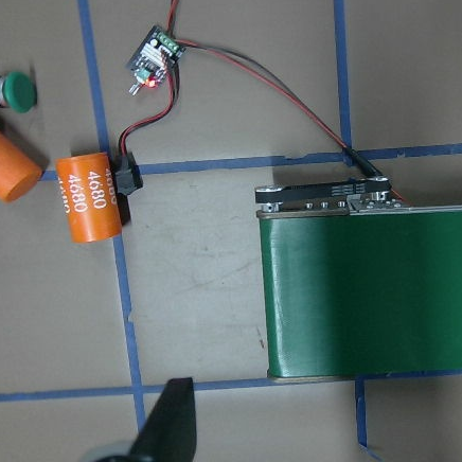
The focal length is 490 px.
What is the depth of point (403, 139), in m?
0.488
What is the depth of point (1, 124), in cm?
48.4
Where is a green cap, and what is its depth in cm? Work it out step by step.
Position in the image: (18, 88)
Edges: (9, 75), (29, 108)
Span in pixels = sqrt((29 - 9)**2 + (108 - 75)**2) = 39 px
True span ~ 3.4 cm
Distance from the camera = focal length * true span / span in pixels = 490 * 3.4 / 39 = 42.7 cm
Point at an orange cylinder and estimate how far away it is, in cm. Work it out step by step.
Position in the image: (86, 180)
Edges: (81, 156), (97, 239)
Span in pixels = sqrt((97 - 81)**2 + (239 - 156)**2) = 85 px
True span ~ 7.8 cm
Distance from the camera = focal length * true span / span in pixels = 490 * 7.8 / 85 = 45.0 cm
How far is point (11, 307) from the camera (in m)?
0.516
